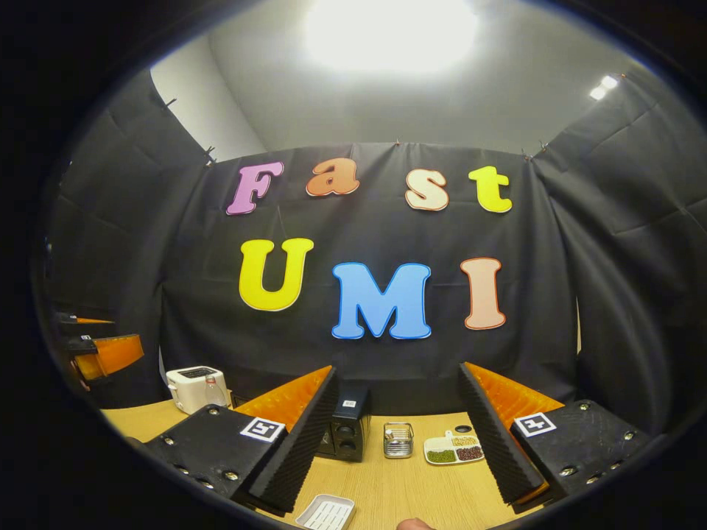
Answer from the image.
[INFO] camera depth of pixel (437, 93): 1.464 meters.
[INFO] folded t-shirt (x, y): Not visible.
